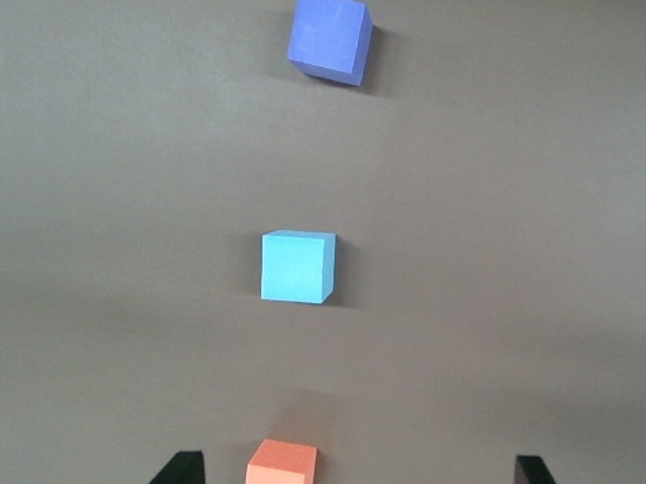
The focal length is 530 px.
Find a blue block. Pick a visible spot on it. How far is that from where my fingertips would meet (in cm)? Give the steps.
Where the fingertips would meet: at (364, 466), depth ~ 16.4 cm
Blue block: at (297, 258), depth ~ 48.5 cm
Ahead = object depth - fingertip depth = 48.5 - 16.4 = 32.1 cm
Right of the fingertips ~ -8.3 cm
Down from the fingertips ~ -7.5 cm
Distance = sqrt(ahead**2 + right**2 + down**2) = sqrt(32.1**2 + (-8.3)**2 + (-7.5)**2) = 34.0 cm
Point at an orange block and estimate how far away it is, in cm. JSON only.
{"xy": [279, 480], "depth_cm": 53.3}
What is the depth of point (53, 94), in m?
0.532
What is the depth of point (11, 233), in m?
0.559
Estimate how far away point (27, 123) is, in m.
0.538
